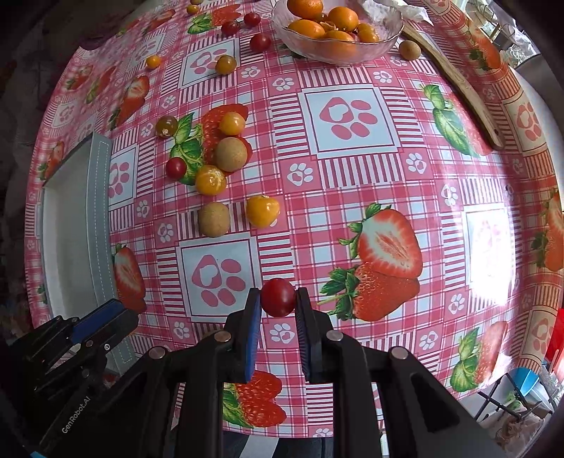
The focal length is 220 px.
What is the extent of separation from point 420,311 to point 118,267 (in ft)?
0.993

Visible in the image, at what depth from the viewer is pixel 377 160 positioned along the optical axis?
5.90 inches

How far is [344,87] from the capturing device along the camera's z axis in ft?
0.504

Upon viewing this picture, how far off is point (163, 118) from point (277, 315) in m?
0.200

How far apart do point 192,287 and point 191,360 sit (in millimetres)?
126

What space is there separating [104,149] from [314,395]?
13.93 inches

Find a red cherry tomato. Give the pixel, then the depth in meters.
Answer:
[277,297], 0.108 meters

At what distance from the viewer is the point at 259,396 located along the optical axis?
16.7 cm

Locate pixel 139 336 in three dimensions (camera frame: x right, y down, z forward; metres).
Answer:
(-0.155, 0.109, 0.193)

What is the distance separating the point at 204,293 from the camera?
176 mm

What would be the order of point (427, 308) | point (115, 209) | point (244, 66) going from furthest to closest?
point (115, 209) → point (244, 66) → point (427, 308)

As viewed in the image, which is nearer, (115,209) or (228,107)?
(228,107)

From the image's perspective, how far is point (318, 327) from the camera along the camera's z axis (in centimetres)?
8.3

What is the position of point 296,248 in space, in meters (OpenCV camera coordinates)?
(0.015, 0.006, 0.162)

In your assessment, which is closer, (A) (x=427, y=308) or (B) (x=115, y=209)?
(A) (x=427, y=308)

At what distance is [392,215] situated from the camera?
148mm

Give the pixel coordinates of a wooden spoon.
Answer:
[458, 88]

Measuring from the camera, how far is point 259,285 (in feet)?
0.549

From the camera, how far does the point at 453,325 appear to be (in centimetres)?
13.5
